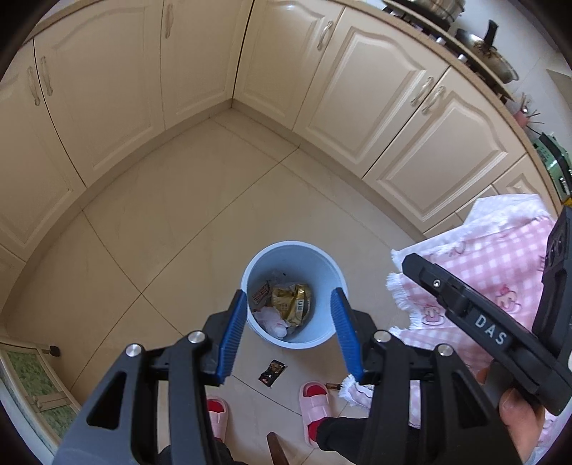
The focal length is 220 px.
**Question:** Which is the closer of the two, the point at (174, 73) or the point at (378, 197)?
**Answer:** point at (174, 73)

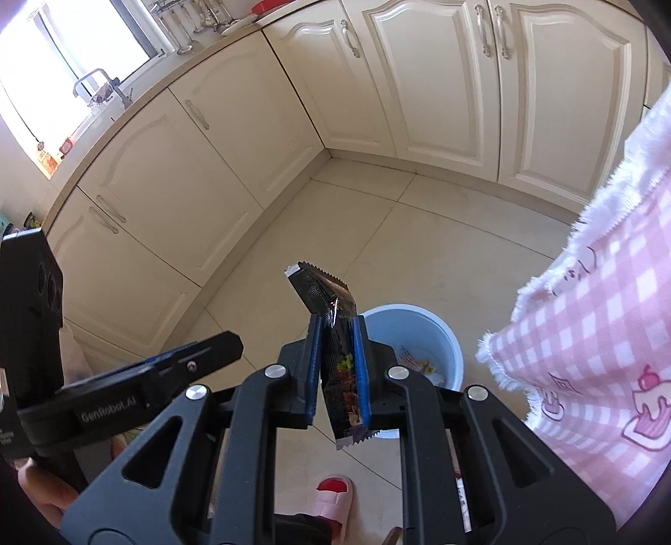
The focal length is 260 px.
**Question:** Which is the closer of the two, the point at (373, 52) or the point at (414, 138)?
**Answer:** point at (373, 52)

